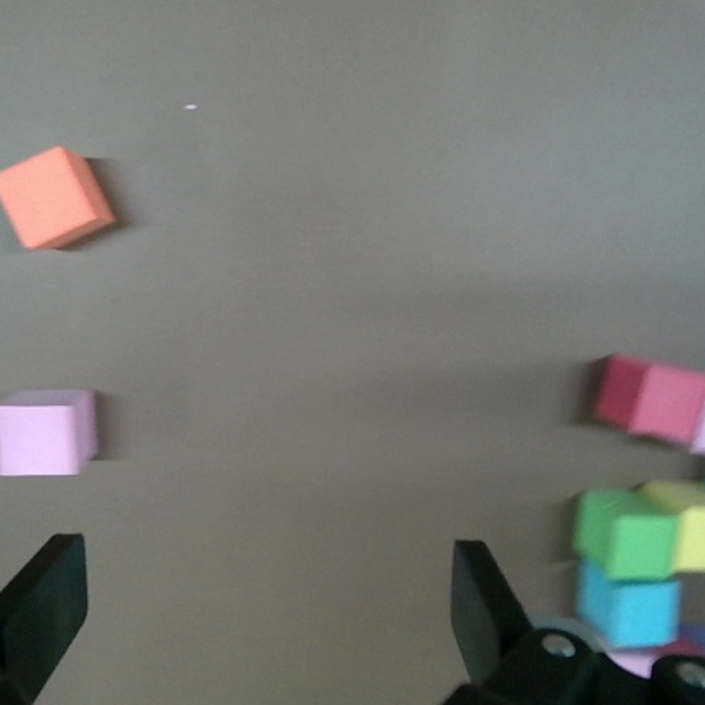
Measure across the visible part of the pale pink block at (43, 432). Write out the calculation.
True span ≈ 7.1 cm
Edges: (43, 390), (43, 474)
Span in pixels = 474 − 390 = 84 px
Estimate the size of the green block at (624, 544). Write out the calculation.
True span ≈ 8.2 cm
Edges: (623, 579), (628, 492)
Span in pixels = √((628 − 623)² + (579 − 492)²) = 87 px
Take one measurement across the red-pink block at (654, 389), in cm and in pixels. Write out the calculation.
True span ≈ 6.5 cm
Edges: (645, 435), (661, 362)
Span in pixels = √((661 − 645)² + (435 − 362)²) = 75 px
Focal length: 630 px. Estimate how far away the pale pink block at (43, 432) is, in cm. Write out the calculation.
Distance from the camera = focal length × true span / span in pixels = 630 × 7.1 / 84 = 53.2 cm
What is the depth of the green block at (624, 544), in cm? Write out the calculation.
Distance from the camera = focal length × true span / span in pixels = 630 × 8.2 / 87 = 59.4 cm
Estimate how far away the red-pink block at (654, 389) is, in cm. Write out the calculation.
Distance from the camera = focal length × true span / span in pixels = 630 × 6.5 / 75 = 54.6 cm
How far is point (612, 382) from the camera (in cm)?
58.8
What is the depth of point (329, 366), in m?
0.57
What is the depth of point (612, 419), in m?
0.58
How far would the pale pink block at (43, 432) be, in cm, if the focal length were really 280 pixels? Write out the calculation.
Distance from the camera = focal length × true span / span in pixels = 280 × 7.1 / 84 = 23.7 cm
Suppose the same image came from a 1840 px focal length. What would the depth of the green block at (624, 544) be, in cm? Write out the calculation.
Distance from the camera = focal length × true span / span in pixels = 1840 × 8.2 / 87 = 173.4 cm
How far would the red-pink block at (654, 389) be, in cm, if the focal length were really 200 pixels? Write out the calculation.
Distance from the camera = focal length × true span / span in pixels = 200 × 6.5 / 75 = 17.3 cm
